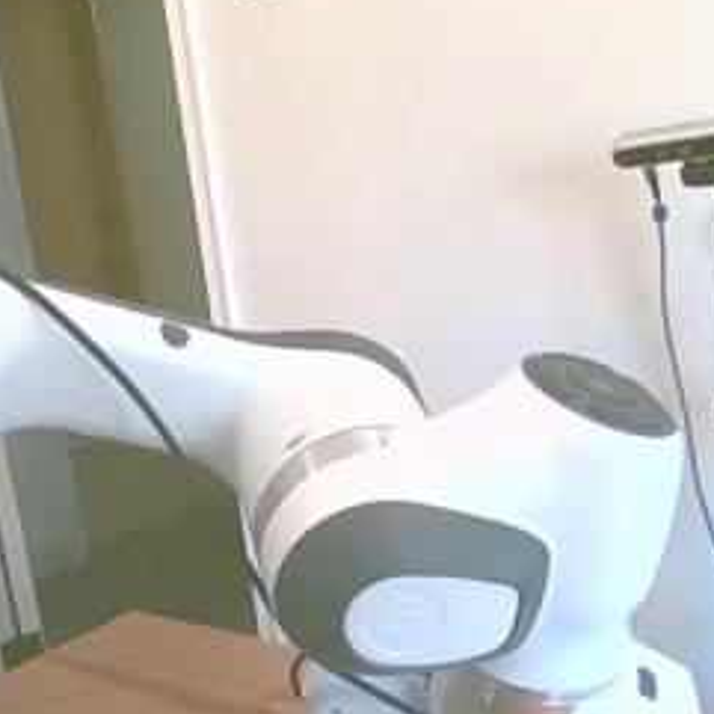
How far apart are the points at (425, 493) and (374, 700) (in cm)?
15.2
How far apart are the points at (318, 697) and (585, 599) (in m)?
0.154
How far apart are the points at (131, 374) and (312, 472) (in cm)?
10.0
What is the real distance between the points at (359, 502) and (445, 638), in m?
0.066
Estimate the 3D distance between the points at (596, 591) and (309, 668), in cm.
16.1
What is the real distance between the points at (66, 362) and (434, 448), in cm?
15.9
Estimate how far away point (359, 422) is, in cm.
48.4
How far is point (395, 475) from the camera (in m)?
0.450
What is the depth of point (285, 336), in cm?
55.1
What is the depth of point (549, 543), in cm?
46.3
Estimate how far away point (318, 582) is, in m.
0.444
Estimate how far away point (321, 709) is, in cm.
57.0
